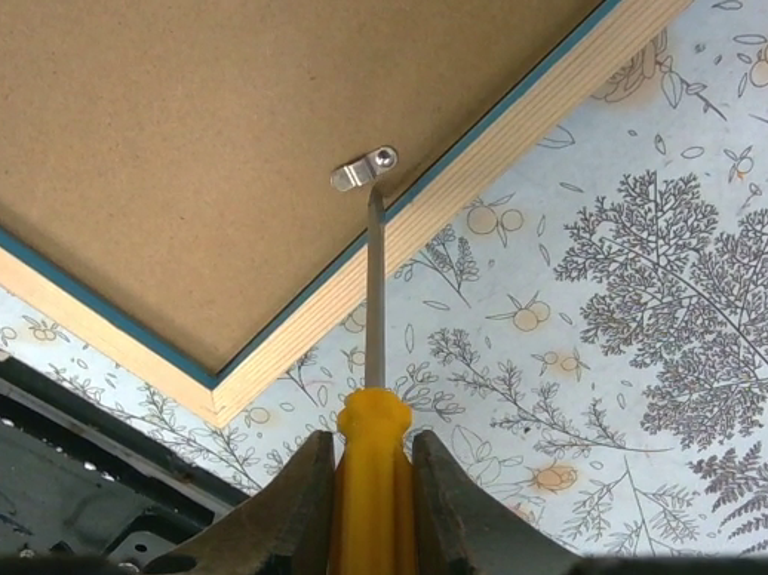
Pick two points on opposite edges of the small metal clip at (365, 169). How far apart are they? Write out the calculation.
Real span ≈ 2.4 cm
Opposite edges: (332, 186), (396, 154)
Apparent span = sqrt((396 - 332)^2 + (186 - 154)^2) = 72 px
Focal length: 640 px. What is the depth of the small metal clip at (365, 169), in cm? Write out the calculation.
Distance = focal length * real span / apparent span = 640 * 2.4 / 72 = 21.3 cm
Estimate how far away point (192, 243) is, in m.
0.229
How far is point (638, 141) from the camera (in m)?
0.218
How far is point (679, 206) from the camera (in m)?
0.231
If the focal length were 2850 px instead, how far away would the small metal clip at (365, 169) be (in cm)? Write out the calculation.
Distance = focal length * real span / apparent span = 2850 * 2.4 / 72 = 95.0 cm
